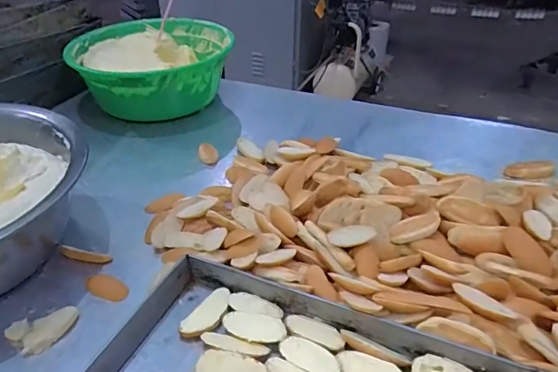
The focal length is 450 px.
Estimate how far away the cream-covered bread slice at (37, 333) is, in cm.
64.9
